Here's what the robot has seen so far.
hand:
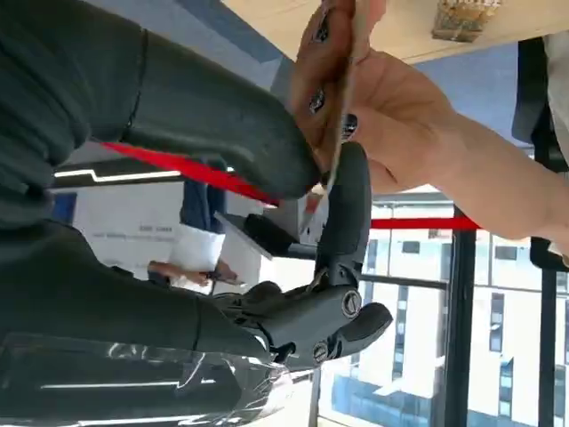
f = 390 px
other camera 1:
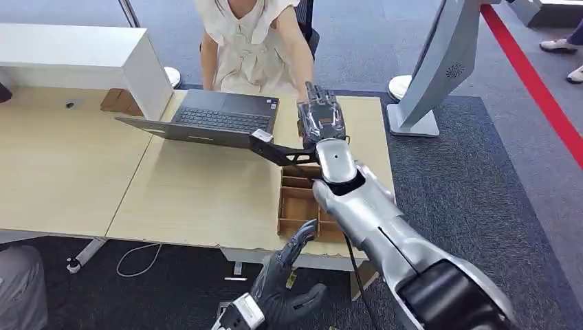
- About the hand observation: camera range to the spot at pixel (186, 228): 2.65 metres.
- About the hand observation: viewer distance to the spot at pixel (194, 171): 1.10 metres.
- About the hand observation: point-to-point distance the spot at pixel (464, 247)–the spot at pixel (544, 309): 0.73 metres.
